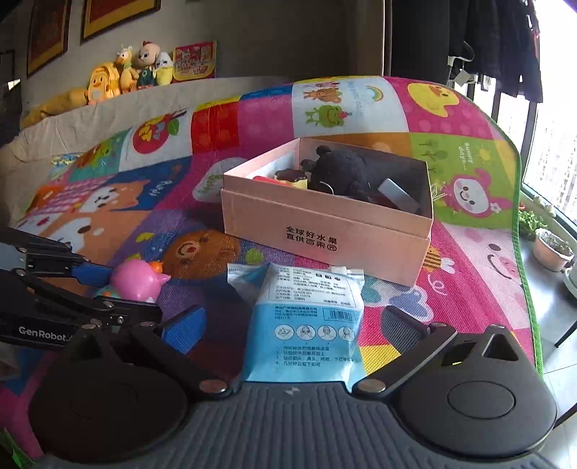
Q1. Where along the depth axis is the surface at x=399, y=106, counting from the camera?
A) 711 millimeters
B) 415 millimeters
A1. B)

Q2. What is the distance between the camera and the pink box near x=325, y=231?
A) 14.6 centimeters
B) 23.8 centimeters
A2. B)

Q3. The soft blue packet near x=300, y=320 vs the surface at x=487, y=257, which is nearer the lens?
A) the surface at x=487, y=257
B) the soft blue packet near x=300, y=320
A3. B)

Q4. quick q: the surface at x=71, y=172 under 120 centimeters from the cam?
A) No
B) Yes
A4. B)

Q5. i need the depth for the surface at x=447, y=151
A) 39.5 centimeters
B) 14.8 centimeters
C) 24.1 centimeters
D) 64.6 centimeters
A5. A)

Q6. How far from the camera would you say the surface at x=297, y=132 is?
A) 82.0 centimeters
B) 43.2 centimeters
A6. B)

